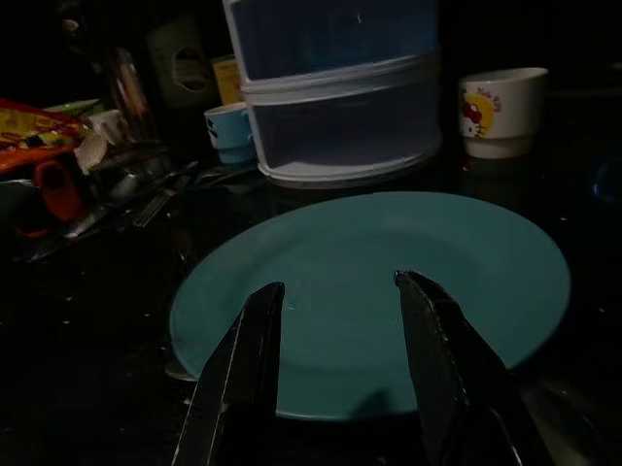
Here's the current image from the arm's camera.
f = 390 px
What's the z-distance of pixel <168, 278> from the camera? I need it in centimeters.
Approx. 32.5 centimeters
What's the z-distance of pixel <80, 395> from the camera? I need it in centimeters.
Approx. 21.0 centimeters
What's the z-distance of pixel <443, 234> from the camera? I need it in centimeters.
Approx. 27.2 centimeters
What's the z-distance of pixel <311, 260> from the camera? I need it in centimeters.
Approx. 28.6 centimeters
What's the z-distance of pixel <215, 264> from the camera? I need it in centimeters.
Approx. 28.1 centimeters
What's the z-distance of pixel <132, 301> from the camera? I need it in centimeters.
Approx. 29.8 centimeters
